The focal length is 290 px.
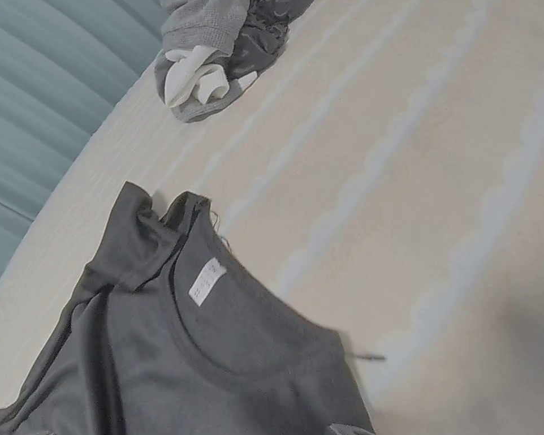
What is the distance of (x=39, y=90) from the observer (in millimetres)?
1105

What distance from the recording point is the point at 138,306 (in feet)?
0.730

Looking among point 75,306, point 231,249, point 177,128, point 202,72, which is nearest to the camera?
point 231,249

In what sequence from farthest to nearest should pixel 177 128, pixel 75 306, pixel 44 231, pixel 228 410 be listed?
1. pixel 44 231
2. pixel 177 128
3. pixel 75 306
4. pixel 228 410

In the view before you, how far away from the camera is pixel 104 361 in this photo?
202 millimetres

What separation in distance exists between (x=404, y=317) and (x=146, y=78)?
1.074m

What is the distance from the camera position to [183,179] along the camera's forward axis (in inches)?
12.21

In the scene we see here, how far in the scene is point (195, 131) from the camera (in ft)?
1.193

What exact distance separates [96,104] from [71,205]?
938mm

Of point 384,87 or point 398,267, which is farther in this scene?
point 384,87

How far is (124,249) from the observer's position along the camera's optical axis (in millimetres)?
235

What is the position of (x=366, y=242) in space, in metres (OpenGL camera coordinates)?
(0.050, -0.012, -0.158)

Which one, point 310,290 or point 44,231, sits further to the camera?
point 44,231

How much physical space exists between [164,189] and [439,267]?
0.281m

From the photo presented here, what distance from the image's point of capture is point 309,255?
0.171 metres

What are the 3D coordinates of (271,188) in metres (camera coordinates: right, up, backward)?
(0.000, 0.022, -0.223)

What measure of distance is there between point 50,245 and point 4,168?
106.1 centimetres

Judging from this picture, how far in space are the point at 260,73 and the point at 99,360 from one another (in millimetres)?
359

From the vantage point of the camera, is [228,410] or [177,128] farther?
[177,128]

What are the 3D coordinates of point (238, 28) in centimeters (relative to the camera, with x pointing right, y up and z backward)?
(-2.6, 21.7, -31.9)

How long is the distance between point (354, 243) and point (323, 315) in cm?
4.2

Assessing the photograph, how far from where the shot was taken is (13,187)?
1.176 metres

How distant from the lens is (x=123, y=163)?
0.497 m
